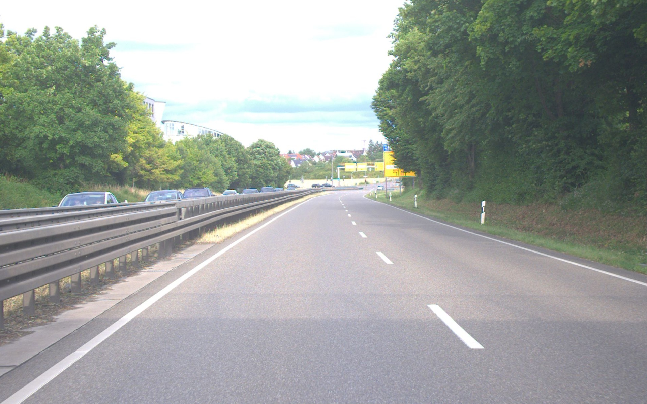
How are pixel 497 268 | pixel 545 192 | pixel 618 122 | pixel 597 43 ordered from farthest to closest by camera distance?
pixel 545 192, pixel 618 122, pixel 597 43, pixel 497 268

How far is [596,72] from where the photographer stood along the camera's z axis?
37.0m

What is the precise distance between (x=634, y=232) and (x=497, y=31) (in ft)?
25.1

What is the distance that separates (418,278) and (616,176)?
2901 centimetres

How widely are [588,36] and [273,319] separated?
21.6 meters

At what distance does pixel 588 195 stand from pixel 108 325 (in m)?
33.4

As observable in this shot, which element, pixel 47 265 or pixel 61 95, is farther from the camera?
pixel 61 95

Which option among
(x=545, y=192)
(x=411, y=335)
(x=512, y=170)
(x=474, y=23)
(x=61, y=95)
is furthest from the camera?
(x=61, y=95)

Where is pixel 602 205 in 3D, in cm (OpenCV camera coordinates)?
(1004, 29, 4120)

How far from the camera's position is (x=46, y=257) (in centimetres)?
1216

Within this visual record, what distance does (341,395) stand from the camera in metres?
8.36

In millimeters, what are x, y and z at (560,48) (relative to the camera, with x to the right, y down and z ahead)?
(6957, -4322, 33632)

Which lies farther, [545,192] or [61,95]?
[61,95]

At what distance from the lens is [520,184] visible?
62046mm

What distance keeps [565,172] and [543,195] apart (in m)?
5.73

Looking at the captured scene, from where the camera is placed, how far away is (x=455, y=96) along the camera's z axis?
65.2m

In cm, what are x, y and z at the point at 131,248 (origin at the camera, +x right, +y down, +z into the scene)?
(-295, 79, 1799)

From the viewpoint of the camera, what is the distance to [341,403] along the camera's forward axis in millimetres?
8102

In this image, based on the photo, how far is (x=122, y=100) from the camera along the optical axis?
76426 mm

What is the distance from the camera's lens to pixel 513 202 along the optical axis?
202ft

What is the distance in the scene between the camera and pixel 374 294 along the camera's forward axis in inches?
628

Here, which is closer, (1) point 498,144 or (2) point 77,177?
(1) point 498,144

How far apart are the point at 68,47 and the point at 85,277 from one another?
62904 millimetres
